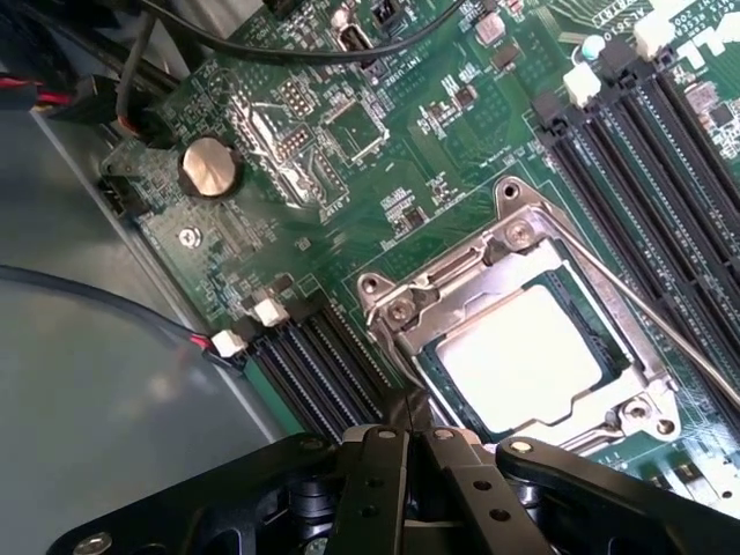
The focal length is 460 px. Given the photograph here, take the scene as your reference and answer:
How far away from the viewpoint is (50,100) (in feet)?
0.424

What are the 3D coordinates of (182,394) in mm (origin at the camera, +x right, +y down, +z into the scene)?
(-62, 37, 151)

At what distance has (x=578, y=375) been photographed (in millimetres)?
148

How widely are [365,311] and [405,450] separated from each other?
0.210 ft

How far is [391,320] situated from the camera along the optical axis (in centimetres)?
15.8

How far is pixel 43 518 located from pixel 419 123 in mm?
144

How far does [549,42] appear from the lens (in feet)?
0.448

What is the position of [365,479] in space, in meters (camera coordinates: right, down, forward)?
(-0.001, 0.039, 0.090)

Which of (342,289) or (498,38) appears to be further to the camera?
(342,289)

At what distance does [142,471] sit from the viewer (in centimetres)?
12.3

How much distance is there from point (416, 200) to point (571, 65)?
62 mm

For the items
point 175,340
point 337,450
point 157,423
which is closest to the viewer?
point 337,450

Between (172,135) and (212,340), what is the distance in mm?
76

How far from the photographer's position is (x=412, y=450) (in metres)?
0.117

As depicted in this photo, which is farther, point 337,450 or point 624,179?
point 624,179

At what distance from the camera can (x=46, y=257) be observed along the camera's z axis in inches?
5.33

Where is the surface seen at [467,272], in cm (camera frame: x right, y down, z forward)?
(3.2, -0.3, 14.9)

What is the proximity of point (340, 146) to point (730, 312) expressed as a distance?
13.4 centimetres

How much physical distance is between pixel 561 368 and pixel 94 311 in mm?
149

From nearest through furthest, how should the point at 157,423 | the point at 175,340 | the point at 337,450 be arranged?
1. the point at 337,450
2. the point at 157,423
3. the point at 175,340

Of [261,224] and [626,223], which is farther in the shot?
[261,224]

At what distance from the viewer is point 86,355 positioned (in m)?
0.129

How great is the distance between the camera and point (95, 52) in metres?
0.167
